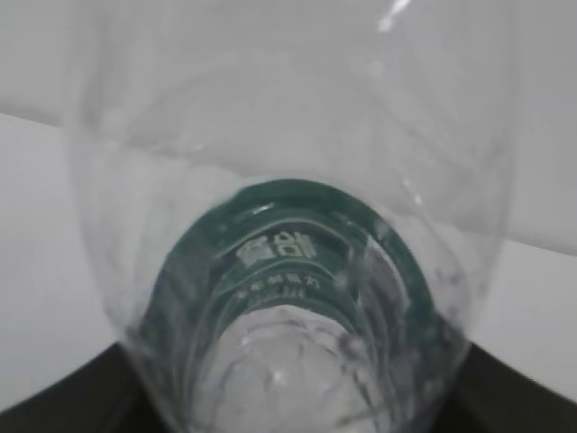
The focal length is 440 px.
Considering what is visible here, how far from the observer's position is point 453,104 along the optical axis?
411 millimetres

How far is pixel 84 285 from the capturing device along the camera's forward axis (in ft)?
0.956

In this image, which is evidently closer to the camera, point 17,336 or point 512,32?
point 17,336

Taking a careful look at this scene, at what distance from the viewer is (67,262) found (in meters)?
0.305

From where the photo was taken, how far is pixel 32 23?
42.4cm

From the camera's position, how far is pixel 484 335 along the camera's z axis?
1.062 ft

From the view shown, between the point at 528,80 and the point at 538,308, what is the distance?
0.651ft

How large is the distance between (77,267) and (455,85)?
34.6 cm

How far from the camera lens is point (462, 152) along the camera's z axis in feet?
1.402

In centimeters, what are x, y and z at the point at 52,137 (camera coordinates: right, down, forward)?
(-23.1, -6.1, 43.4)

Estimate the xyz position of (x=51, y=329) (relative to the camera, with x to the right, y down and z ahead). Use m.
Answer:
(-0.139, 0.075, 0.260)

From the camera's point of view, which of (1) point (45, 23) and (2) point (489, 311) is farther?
(1) point (45, 23)

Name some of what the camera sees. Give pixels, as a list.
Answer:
- clear ribbed bottle (297,253)

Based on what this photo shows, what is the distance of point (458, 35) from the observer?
38.8 cm

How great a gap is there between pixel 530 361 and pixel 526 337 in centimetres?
2.3

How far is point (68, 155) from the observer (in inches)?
16.23

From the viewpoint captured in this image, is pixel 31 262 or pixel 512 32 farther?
pixel 512 32

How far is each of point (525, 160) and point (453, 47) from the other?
137 mm
